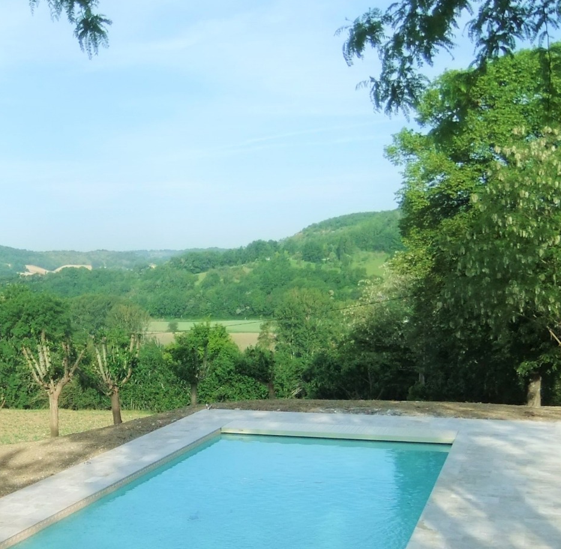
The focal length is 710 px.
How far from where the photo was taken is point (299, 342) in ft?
146

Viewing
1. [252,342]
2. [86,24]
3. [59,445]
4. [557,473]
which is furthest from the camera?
[252,342]

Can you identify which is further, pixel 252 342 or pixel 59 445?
pixel 252 342

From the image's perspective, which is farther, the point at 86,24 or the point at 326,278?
the point at 326,278

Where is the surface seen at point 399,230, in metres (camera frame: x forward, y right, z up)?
(19.32, 3.25, 1.19)

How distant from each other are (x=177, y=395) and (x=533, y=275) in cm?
1995

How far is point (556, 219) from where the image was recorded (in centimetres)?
1259

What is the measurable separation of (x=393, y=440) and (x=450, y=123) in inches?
227

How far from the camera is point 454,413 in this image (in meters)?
11.1

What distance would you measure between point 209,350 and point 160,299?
103ft

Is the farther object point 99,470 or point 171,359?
point 171,359

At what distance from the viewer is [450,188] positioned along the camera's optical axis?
1697 centimetres

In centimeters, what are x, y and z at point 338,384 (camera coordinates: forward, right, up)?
(2357, 194, -367)

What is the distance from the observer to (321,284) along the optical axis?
48.8 meters

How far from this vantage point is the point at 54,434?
1186 centimetres

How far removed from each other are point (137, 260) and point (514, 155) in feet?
177

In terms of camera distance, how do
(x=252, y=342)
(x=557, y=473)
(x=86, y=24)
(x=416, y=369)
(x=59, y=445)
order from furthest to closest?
1. (x=252, y=342)
2. (x=416, y=369)
3. (x=59, y=445)
4. (x=557, y=473)
5. (x=86, y=24)

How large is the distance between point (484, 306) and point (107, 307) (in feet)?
111

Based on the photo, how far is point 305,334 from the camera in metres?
43.9

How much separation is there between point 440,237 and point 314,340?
92.2 feet

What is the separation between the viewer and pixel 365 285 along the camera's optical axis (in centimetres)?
3097

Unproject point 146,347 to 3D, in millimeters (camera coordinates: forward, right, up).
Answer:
(37000, -7025, -3845)

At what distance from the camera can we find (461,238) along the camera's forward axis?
15.2m
